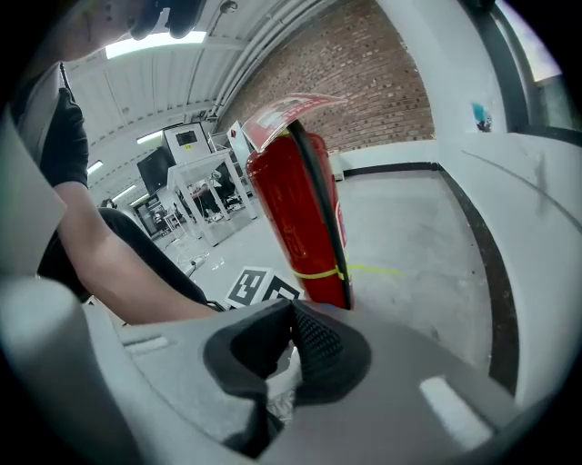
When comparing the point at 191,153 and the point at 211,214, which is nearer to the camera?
the point at 191,153

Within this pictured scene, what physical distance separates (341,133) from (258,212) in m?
1.56

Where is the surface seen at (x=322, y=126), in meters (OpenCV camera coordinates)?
(0.444, -1.564, 1.701)

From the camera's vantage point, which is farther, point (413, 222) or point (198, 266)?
point (198, 266)

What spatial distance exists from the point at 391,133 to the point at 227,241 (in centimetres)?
213.3

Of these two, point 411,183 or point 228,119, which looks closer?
point 411,183

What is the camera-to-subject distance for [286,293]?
6.91 inches

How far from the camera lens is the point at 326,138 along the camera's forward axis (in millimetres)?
1773

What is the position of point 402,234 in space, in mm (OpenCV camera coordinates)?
(468, 9, 492)

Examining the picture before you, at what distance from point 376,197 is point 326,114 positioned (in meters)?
1.55

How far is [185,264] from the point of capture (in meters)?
0.92

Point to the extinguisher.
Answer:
(300, 219)

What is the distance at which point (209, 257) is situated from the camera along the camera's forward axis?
0.96m

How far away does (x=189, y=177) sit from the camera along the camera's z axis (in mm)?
1155

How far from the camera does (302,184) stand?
0.552 feet

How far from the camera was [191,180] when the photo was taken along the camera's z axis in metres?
1.31

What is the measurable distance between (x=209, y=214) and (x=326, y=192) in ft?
9.75

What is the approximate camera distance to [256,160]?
6.61 inches
